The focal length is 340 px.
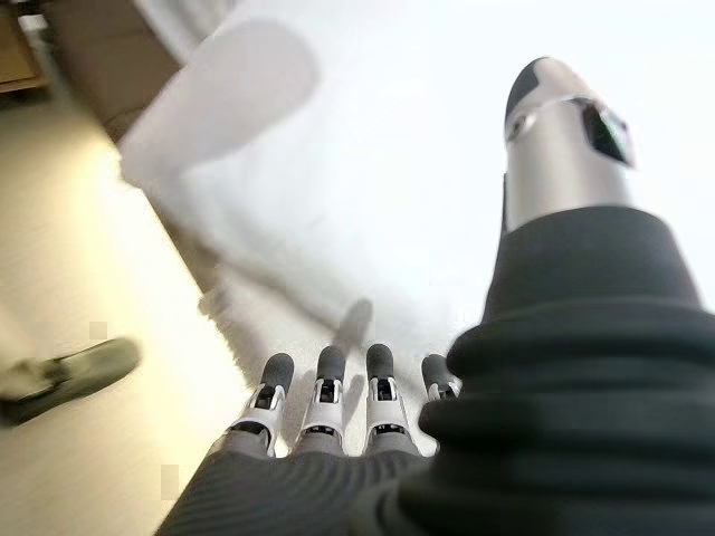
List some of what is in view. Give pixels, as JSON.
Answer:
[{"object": "white fabric", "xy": [426, 202]}]

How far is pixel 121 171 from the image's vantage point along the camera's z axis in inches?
13.51

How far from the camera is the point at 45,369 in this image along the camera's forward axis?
1.656 ft

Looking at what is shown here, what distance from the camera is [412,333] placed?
24.0 centimetres

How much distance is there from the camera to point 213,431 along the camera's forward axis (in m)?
0.52

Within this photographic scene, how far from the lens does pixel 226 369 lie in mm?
567

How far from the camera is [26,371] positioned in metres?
0.50

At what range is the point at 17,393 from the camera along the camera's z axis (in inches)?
19.15
